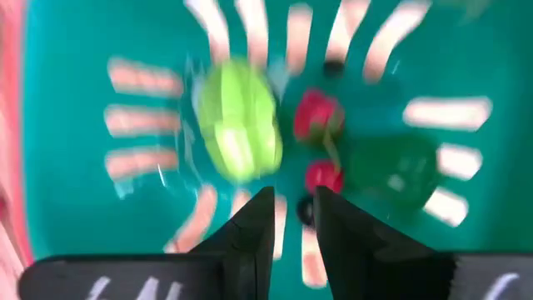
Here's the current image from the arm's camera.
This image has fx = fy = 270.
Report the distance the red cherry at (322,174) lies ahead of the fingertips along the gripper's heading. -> 62 millimetres.
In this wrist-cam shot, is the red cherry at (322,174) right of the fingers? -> Yes
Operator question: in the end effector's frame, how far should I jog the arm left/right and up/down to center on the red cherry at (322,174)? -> Shift 22 millimetres to the right and 21 millimetres down.
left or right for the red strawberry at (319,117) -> right
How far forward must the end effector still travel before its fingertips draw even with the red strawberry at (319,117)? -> 58 millimetres from the fingertips.
